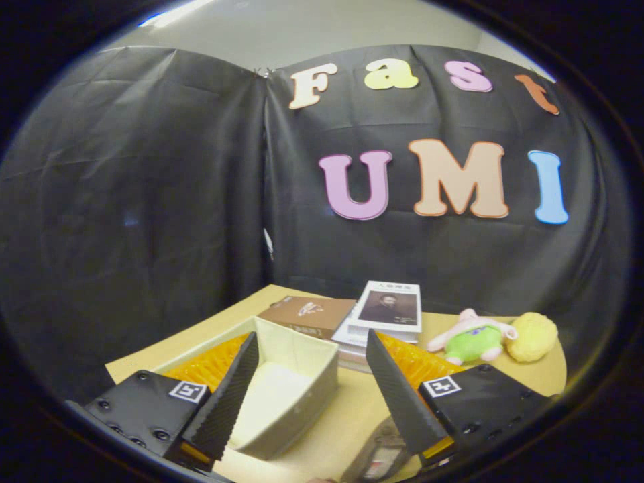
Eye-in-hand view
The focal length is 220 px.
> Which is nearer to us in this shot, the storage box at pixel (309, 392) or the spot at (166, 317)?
The storage box at pixel (309, 392).
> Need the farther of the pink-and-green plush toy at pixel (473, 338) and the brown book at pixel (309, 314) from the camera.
The brown book.
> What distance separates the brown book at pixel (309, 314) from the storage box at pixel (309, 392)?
334 millimetres.
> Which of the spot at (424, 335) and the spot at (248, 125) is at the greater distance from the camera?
The spot at (248, 125).
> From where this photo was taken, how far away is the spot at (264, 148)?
1028 millimetres.
